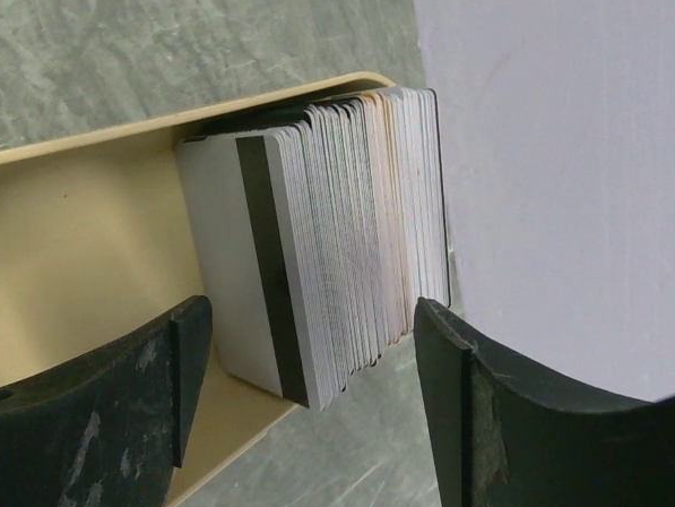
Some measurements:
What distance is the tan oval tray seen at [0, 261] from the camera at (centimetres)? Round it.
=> 13 centimetres
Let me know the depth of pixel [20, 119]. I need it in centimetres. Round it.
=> 13 centimetres
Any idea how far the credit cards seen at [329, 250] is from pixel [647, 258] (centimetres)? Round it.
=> 18 centimetres
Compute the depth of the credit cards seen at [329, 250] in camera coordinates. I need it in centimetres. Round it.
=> 15 centimetres
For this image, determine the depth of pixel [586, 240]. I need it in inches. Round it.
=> 10 inches
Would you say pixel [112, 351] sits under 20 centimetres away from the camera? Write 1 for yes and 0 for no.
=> 1
